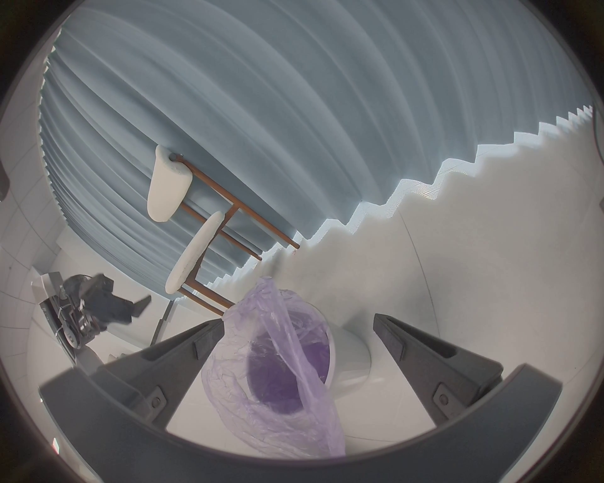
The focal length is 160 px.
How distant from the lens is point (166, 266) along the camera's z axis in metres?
1.325

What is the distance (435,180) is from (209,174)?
86.9cm

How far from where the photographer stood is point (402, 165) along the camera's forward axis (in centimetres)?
51.5

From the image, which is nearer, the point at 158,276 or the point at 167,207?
the point at 167,207

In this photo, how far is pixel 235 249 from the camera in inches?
41.10

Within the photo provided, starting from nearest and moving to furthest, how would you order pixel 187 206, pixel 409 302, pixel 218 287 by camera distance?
pixel 409 302
pixel 187 206
pixel 218 287

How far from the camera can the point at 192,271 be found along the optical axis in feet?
1.484

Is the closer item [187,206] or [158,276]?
[187,206]

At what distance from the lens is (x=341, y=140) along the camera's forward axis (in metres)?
0.434

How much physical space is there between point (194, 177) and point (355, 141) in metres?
0.708

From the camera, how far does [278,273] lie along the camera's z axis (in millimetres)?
855

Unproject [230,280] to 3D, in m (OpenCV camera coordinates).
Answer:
(-0.564, 0.310, 1.226)

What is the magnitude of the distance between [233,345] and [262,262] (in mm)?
736

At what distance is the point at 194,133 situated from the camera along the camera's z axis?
43.7 cm

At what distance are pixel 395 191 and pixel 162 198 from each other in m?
1.029

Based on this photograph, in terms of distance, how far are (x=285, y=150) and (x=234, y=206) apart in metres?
0.327

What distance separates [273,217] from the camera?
2.520 feet

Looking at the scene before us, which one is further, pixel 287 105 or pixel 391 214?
pixel 391 214

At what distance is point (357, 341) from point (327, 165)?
0.552 m

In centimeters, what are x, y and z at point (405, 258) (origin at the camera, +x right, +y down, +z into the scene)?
(31.5, 5.2, 44.1)

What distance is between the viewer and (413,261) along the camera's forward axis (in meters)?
0.417

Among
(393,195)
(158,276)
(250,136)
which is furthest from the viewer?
(158,276)

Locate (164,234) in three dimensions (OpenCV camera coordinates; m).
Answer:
(-0.956, -0.052, 0.935)
